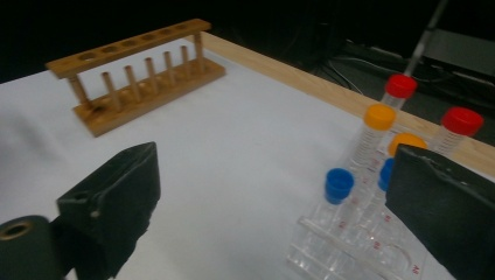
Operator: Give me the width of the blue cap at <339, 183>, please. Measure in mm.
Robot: Around 16 mm across.
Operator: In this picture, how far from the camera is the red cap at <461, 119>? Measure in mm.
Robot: Somewhere near 176 mm.
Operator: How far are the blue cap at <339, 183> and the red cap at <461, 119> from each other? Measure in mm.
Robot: Looks like 103 mm.
